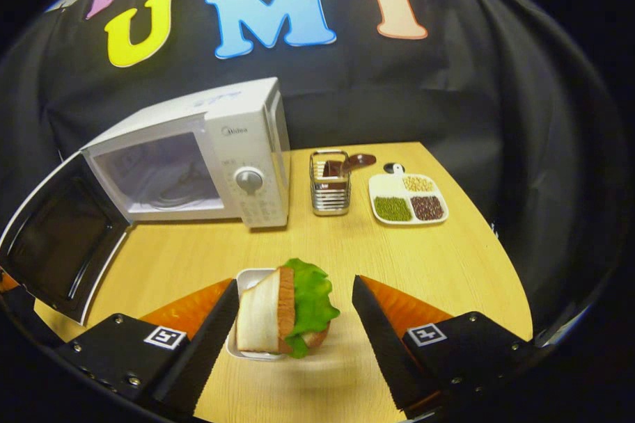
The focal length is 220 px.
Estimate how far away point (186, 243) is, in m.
0.409
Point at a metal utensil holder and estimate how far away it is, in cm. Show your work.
Location: (331, 188)
Edge pixels: (310, 182), (349, 182)
Span in the image = 349 - 310 = 39 px
Real span ≈ 6.8 cm
Depth = focal length × real span / span in the image = 220 × 6.8 / 39 = 38.4 cm
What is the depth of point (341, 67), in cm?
52.1
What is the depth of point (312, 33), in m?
0.467
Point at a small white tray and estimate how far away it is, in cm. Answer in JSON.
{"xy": [384, 184], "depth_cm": 45.4}
